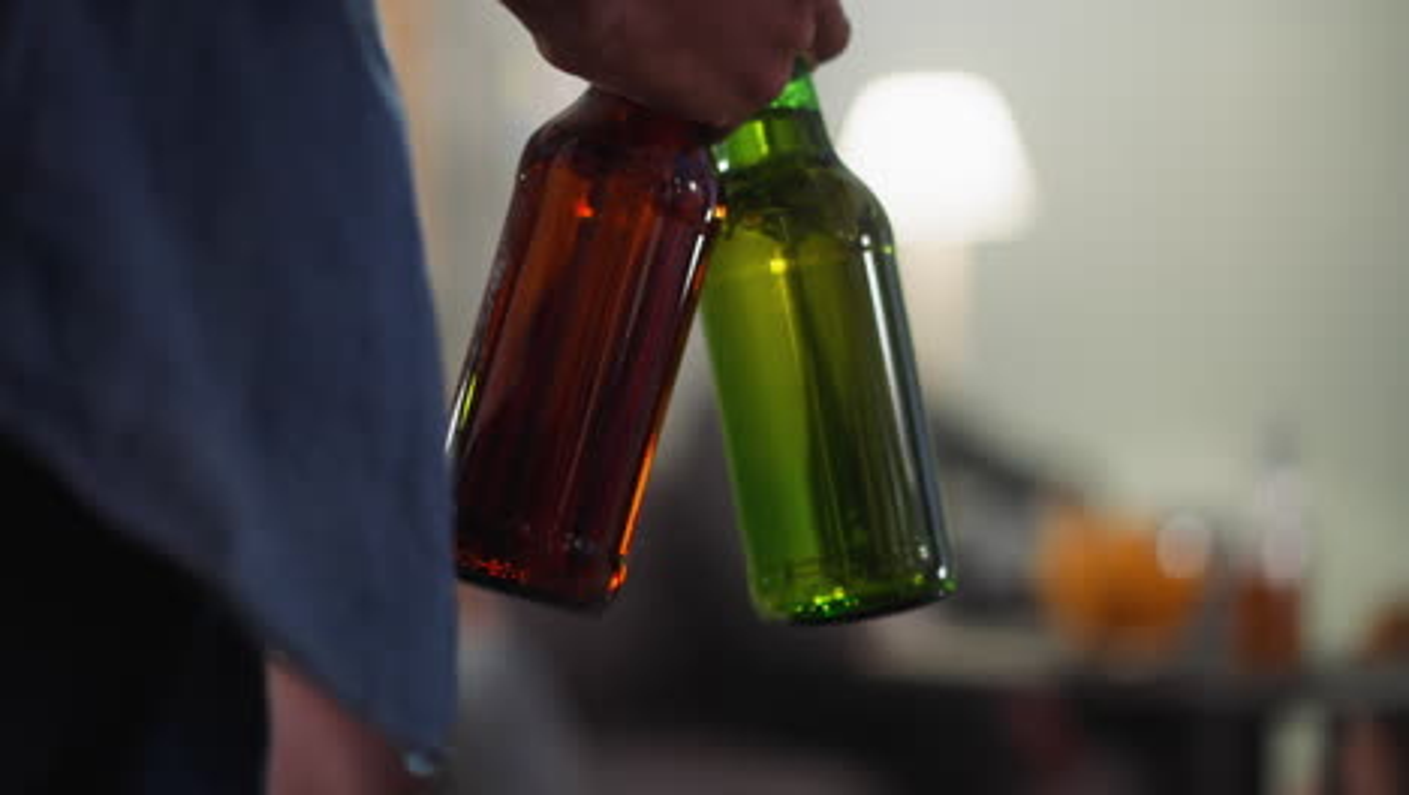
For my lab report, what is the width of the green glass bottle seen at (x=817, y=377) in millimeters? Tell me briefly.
The green glass bottle seen at (x=817, y=377): about 66 mm.

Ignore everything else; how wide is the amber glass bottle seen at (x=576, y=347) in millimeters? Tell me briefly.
Best guess: 62 mm.

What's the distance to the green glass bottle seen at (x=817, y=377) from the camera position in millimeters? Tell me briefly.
Approximately 977 mm.

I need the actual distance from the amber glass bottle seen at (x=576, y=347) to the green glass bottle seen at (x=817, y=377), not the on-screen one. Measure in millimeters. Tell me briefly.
Around 98 mm.

